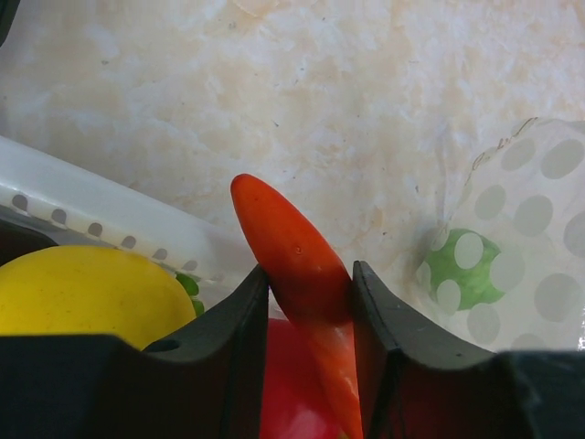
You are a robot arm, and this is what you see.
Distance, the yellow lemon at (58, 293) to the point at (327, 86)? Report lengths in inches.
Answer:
approximately 11.5 in
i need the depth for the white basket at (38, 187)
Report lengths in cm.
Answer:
approximately 13.1 cm
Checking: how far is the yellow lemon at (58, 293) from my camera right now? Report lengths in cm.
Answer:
approximately 11.3 cm
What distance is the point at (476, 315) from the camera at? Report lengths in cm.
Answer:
approximately 28.0 cm
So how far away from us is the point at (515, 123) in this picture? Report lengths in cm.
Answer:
approximately 45.3 cm
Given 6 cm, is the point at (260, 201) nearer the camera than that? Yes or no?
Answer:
no
